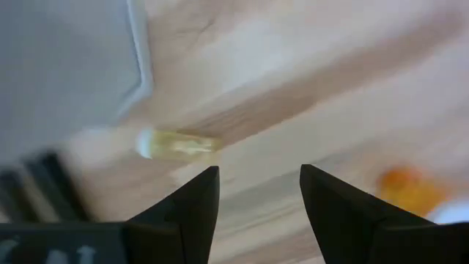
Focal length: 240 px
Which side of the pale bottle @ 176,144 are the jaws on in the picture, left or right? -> right
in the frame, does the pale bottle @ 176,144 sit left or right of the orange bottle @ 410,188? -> left
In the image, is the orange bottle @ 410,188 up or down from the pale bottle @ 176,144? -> down
